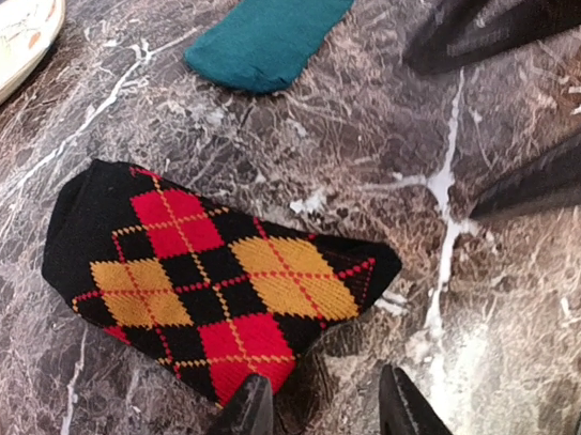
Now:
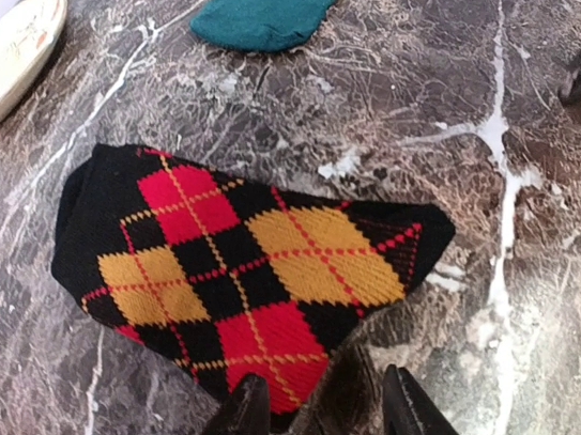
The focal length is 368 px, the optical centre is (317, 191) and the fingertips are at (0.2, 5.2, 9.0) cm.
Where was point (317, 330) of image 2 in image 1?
[289, 337]
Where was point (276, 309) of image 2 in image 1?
[255, 318]
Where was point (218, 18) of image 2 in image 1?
[211, 53]
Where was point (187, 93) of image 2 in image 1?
[177, 120]
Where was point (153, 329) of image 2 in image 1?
[139, 331]
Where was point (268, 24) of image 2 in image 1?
[255, 65]
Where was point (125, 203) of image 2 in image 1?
[118, 216]
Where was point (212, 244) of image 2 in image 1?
[197, 260]
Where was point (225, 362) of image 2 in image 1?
[207, 361]
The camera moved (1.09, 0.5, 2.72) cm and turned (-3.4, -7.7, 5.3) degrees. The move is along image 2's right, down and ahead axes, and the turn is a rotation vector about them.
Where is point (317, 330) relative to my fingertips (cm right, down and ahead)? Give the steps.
In image 1: (289, 337)
Lens distortion: small
Without the rotation = (289, 337) rotated by (3.4, 7.7, -5.3) degrees = (351, 312)
Parallax in x = 351 - 317 = 34 px
Pixels from centre = 351 - 317 = 34 px
Depth = (focal length × move right - pixels from centre × move ahead) / parallax = (368 × 1.09 - 34 × 2.72) / 34 = (401.12 - 92.48) / 34 = 308.64 / 34 = 9.1 cm
Right of the camera ≈ 0.0 cm
Down from the camera ≈ 3.6 cm
From the fingertips = (right, down, depth) - fingertips = (0.0, 3.6, 9.1) - (0.2, 5.2, 9.0) = (-0.2, -1.6, 0.1) cm
Between the fingers? maybe
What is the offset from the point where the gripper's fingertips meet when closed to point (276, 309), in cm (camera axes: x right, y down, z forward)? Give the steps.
In image 1: (255, 318)
Lens distortion: small
Without the rotation = (255, 318) rotated by (3.4, 7.7, -5.3) degrees = (316, 296)
Parallax in x = 316 - 276 = 40 px
Pixels from centre = 316 - 317 = -1 px
Depth = (focal length × move right - pixels from centre × move ahead) / parallax = (368 × 1.09 - (-1) × 2.72) / 40 = (401.12 - (-2.72)) / 40 = 403.84 / 40 = 10.1 cm
Right of the camera ≈ -1.2 cm
Down from the camera ≈ 3.4 cm
From the fingertips = (right, down, depth) - fingertips = (-1.2, 3.4, 10.1) - (0.2, 5.2, 9.0) = (-1.4, -1.8, 1.1) cm
Between the fingers? no
